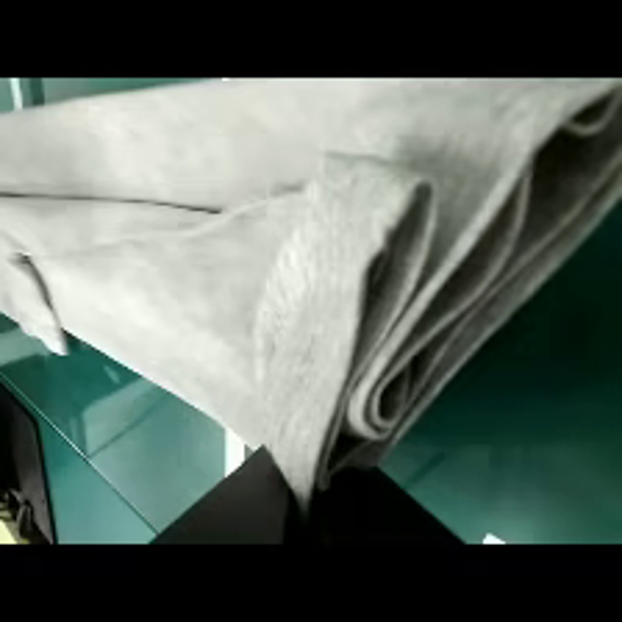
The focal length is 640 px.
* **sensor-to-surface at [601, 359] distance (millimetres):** 176
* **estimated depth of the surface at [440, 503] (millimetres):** 242
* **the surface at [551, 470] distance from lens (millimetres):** 200
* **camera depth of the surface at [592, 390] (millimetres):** 181
